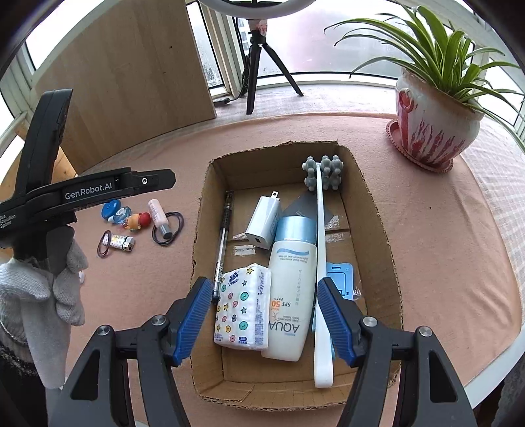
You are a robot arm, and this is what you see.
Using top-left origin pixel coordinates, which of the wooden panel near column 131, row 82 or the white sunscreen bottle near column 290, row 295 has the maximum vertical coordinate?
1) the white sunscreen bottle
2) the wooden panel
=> 1
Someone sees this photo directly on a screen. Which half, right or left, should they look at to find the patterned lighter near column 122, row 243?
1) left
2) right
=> 1
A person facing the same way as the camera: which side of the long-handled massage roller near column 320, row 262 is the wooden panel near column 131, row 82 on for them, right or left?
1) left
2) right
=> 1
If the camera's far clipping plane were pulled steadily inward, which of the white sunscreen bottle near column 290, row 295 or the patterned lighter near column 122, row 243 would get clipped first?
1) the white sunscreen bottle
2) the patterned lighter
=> 2
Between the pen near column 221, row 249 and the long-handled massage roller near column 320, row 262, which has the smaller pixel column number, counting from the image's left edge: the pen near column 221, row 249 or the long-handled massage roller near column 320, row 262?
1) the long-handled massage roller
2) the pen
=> 2
